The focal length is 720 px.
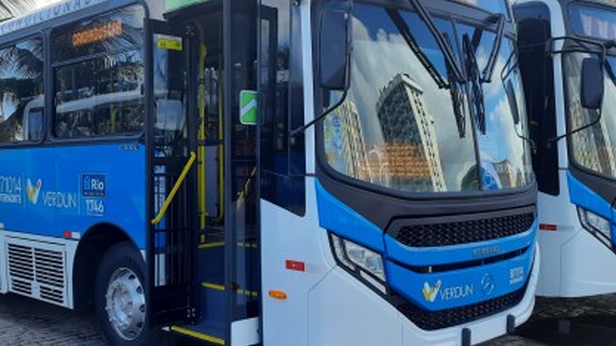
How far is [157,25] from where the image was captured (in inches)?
209

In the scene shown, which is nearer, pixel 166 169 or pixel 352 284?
pixel 352 284

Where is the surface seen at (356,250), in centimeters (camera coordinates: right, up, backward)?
(29, -47, -442)

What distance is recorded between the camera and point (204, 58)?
5681 millimetres

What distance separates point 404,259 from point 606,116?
12.6 ft

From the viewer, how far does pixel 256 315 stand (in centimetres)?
483

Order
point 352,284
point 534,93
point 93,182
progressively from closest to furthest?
1. point 352,284
2. point 93,182
3. point 534,93

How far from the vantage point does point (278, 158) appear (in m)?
4.59

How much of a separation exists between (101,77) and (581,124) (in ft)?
15.1

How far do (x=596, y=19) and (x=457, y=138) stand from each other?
3517mm

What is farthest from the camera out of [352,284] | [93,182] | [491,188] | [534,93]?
[534,93]

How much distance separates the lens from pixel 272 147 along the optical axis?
4627 mm

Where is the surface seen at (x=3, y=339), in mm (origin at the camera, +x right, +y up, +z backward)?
(-2983, -1633, -6843)

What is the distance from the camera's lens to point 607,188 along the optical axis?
7070 mm

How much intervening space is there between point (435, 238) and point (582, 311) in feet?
15.3

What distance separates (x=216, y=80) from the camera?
5.70 m

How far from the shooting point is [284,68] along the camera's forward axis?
15.0 ft

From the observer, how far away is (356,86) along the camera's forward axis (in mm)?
4525

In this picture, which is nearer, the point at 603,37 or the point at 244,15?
the point at 244,15

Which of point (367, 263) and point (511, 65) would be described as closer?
point (367, 263)

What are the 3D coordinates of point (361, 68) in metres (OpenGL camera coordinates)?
(0.34, 0.66, -4.58)

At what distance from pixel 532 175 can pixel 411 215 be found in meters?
1.76

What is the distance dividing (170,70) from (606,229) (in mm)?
4426
